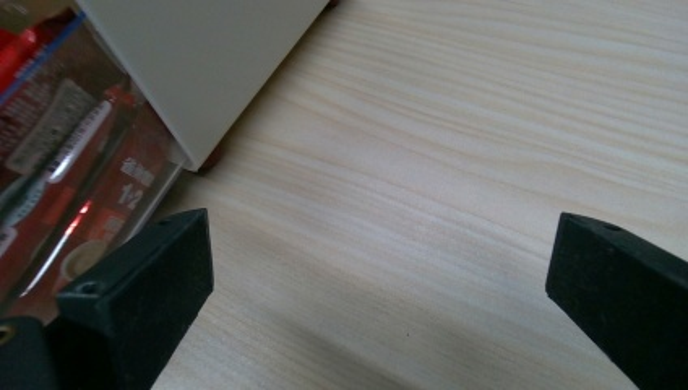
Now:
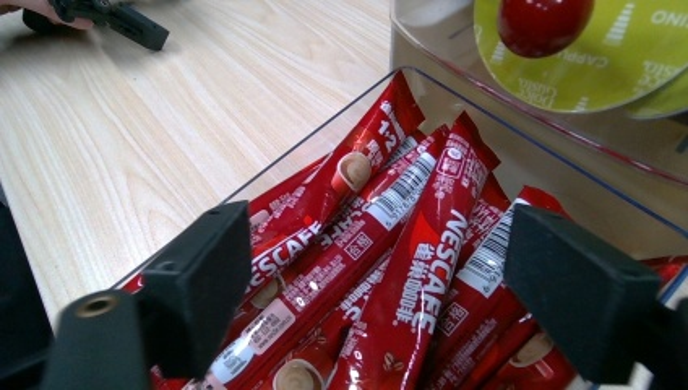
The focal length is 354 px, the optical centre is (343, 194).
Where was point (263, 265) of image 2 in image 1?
out of view
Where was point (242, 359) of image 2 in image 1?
out of view
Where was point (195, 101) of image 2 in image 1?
out of view
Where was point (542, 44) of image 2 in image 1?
moved
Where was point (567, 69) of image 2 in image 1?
out of view
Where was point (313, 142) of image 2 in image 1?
out of view
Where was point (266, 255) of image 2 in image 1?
out of view
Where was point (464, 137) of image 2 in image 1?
out of view
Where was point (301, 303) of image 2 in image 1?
out of view
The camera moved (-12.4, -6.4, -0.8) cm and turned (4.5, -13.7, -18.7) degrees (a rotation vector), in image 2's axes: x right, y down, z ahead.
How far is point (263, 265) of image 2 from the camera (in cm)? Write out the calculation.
In image 1: out of view, so can't triangulate
Depth by eye ≈ 11.4 cm
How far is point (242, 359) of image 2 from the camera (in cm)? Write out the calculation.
In image 1: out of view, so can't triangulate
Depth by eye ≈ 11.2 cm
